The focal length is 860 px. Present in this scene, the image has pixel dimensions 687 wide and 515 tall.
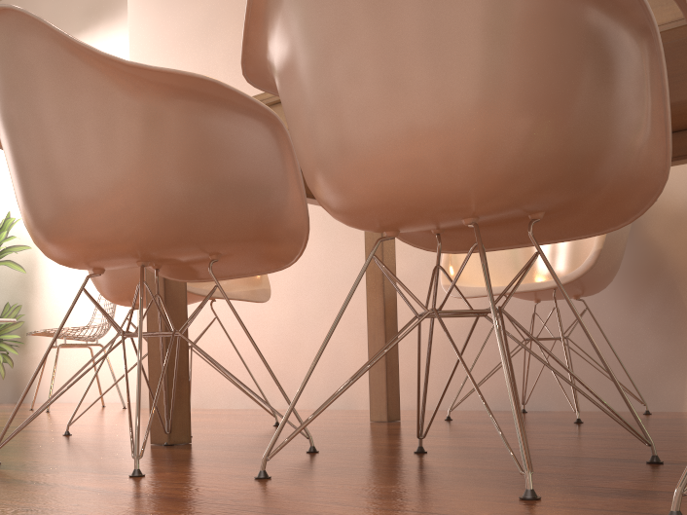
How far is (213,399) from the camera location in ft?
14.8

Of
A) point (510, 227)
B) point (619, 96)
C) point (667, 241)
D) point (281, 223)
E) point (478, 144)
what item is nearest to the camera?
point (478, 144)

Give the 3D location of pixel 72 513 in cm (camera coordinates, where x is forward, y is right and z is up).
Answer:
(107, -35, -33)

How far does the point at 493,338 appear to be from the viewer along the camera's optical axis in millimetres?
3514

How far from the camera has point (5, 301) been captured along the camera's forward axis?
7240 millimetres

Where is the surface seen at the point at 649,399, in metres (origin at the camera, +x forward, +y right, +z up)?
(3.10, 1.10, -0.51)

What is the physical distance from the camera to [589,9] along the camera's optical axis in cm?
130

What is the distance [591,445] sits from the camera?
6.04 feet

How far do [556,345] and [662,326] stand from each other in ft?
1.33

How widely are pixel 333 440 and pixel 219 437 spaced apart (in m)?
0.39

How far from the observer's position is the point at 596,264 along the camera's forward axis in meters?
2.80

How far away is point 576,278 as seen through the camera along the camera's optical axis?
2.65 metres

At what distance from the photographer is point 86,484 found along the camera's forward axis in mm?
1374

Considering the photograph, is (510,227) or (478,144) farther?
(510,227)

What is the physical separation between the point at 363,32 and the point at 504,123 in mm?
240

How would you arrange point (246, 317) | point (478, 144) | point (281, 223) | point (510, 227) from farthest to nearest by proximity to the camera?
point (246, 317) > point (281, 223) > point (510, 227) > point (478, 144)

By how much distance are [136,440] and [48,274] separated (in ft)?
18.8

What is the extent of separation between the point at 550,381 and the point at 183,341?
1.69 metres

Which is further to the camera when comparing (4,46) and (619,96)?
(4,46)

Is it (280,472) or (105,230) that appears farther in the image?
(105,230)

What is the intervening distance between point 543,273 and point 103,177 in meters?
2.02

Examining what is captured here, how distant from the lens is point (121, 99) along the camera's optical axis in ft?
5.24

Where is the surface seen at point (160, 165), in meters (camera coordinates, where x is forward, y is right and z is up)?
(1.63, -0.34, 0.17)
